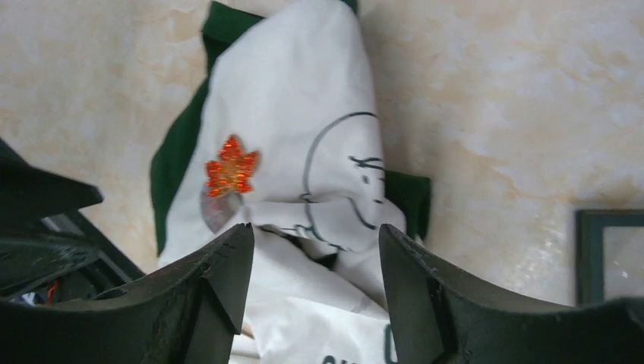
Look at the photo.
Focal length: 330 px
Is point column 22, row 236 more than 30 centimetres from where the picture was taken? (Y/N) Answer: N.
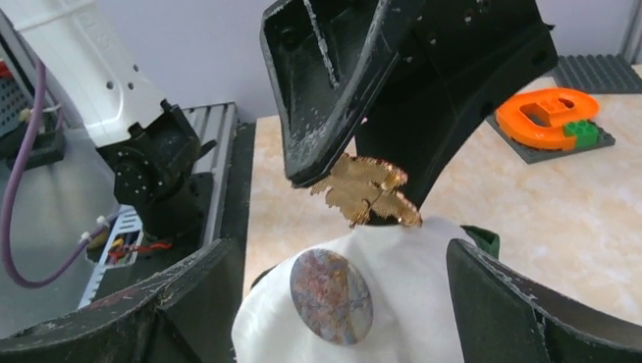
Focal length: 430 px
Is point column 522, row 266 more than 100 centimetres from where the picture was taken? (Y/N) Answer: N.
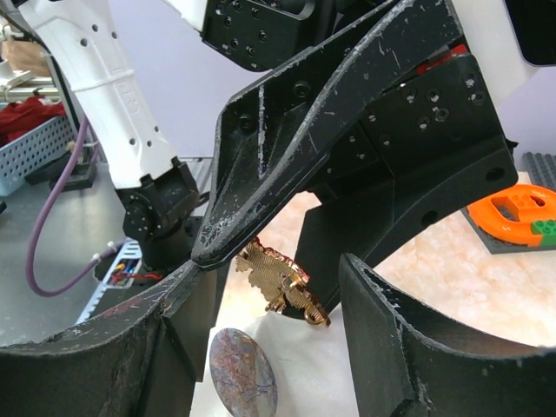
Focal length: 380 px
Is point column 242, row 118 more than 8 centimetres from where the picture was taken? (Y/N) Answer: Y.
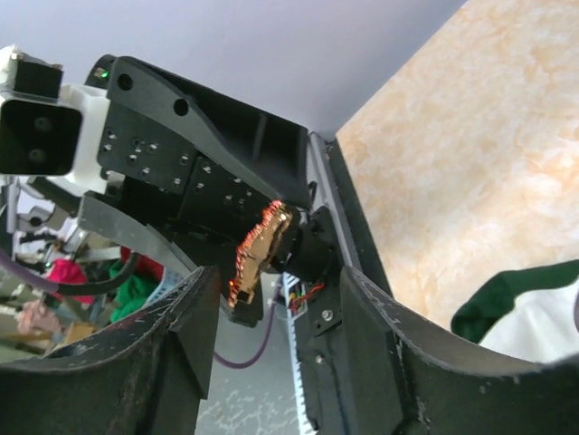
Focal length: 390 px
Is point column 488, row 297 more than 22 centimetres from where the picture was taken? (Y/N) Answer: Y.
